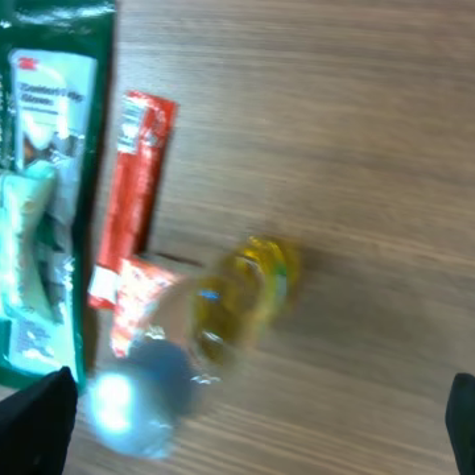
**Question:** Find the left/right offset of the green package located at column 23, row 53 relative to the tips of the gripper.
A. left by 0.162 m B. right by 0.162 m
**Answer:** A

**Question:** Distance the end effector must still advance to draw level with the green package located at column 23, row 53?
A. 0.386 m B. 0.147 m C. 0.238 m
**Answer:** C

